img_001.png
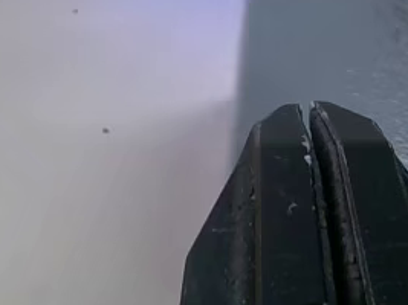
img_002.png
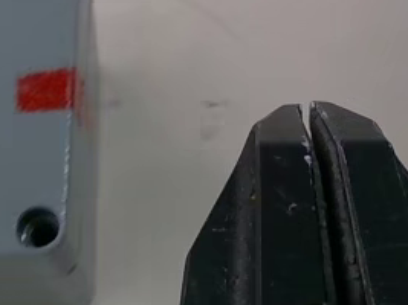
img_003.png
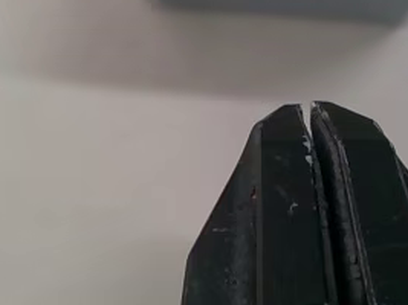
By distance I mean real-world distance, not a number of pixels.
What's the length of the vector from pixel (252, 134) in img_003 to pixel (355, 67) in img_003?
7.5 centimetres
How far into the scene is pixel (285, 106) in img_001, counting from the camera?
10.3 centimetres
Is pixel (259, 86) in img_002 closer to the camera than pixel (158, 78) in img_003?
no
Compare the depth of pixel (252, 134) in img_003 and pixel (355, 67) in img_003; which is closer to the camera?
pixel (252, 134) in img_003
